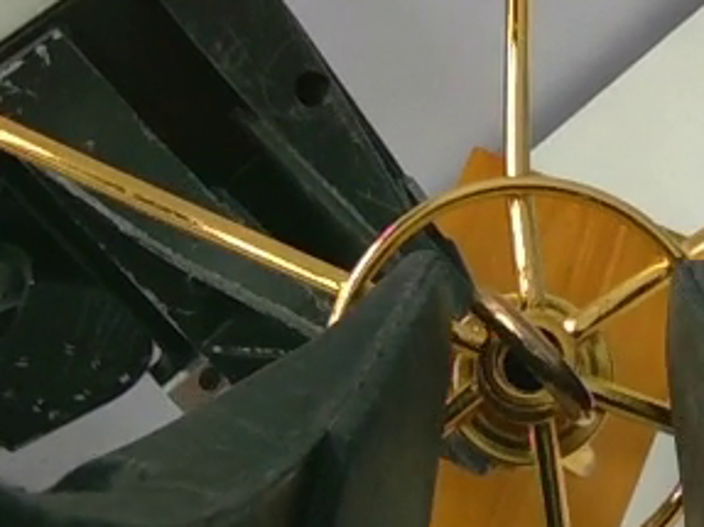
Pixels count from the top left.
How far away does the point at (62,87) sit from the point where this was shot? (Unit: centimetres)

22.4 centimetres

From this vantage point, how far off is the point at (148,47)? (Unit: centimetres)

23.4 centimetres

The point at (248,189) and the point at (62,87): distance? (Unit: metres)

0.043 metres

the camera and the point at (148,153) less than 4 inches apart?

No

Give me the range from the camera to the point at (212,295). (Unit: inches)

9.7 inches

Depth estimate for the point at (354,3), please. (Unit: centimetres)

67.0 centimetres

